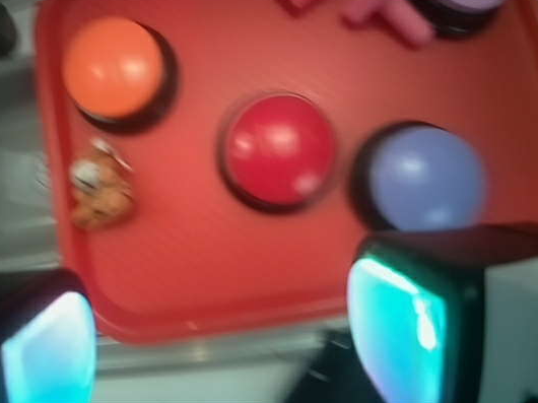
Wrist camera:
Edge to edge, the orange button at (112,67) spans 72 mm.
